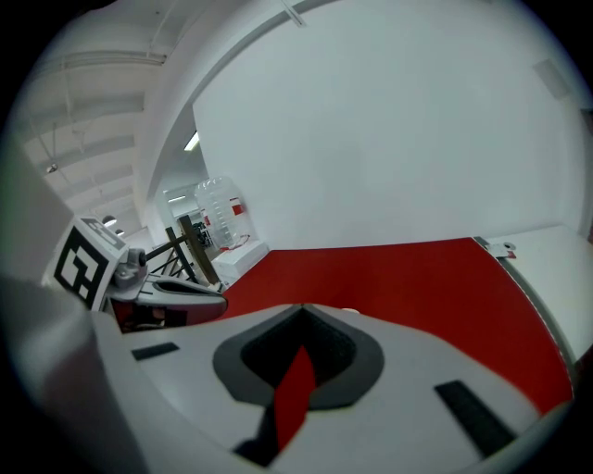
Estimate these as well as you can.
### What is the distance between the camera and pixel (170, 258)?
approx. 238.4 centimetres

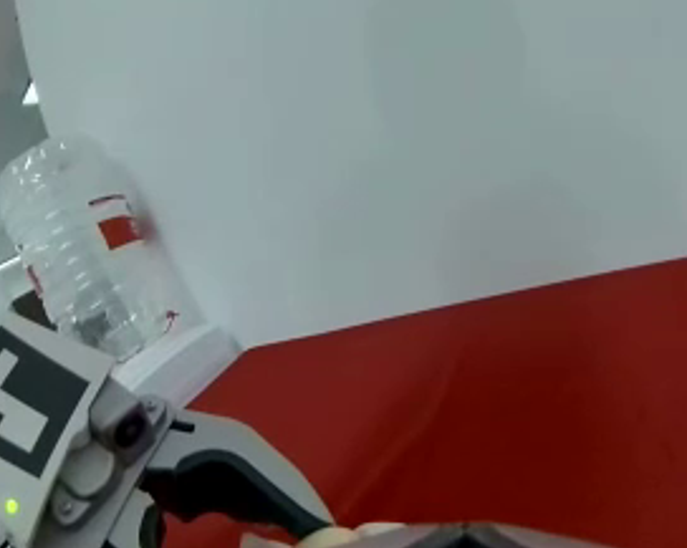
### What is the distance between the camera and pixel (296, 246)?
approx. 68.0 centimetres

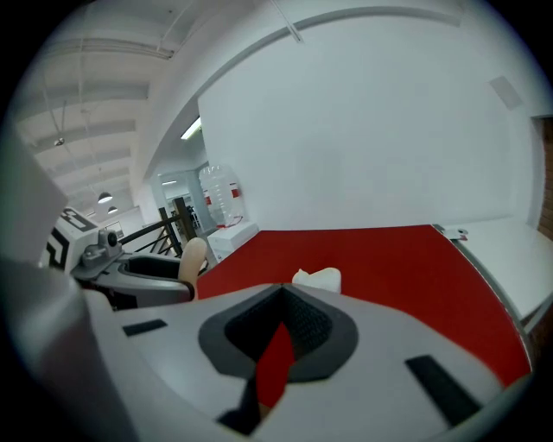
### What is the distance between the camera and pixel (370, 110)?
approx. 46.2 centimetres

